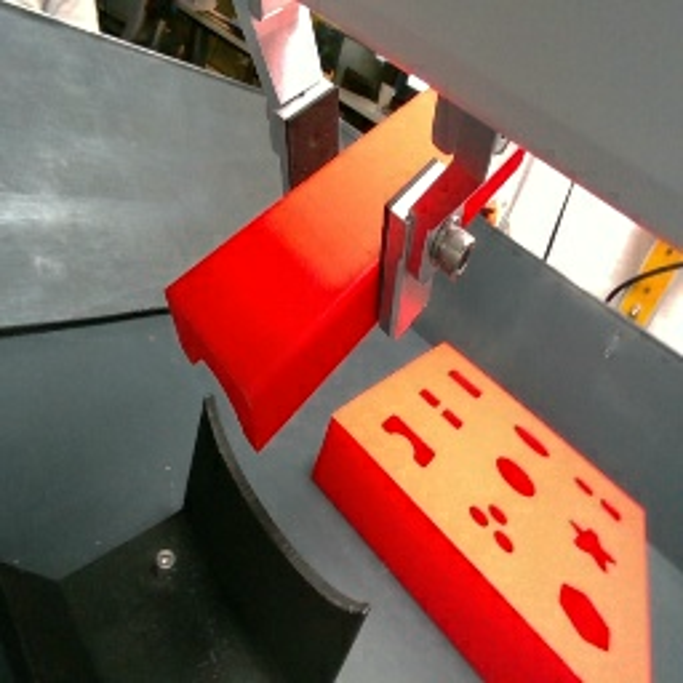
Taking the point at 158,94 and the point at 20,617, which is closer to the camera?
the point at 20,617

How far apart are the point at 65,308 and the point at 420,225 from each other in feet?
1.09

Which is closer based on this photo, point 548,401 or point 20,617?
point 20,617

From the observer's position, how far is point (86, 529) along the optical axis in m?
0.23

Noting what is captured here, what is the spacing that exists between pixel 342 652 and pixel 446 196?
15.9cm

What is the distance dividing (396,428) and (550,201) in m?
0.41

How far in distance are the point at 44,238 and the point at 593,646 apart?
447mm

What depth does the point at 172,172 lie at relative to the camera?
0.43 m

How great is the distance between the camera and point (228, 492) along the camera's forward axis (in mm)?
227

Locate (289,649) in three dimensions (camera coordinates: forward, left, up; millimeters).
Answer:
(210, 22, -117)

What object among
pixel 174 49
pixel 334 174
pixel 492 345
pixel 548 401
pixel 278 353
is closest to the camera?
pixel 278 353

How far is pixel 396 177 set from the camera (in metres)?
0.14

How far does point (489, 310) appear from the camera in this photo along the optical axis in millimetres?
556

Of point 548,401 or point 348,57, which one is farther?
point 348,57

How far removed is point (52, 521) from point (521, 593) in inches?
11.02

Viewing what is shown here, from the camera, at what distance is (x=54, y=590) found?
0.20 m

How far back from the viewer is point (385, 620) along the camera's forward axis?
0.27 m

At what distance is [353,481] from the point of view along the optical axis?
1.007ft

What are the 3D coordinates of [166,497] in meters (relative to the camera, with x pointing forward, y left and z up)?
(0.270, 0.109, -0.076)

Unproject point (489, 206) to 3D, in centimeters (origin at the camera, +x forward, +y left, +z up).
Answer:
(59.5, -22.4, 14.5)

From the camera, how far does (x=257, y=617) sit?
0.22 meters

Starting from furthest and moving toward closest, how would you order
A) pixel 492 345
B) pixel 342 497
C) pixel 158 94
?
pixel 492 345 > pixel 158 94 > pixel 342 497

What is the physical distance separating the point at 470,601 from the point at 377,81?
2936 mm
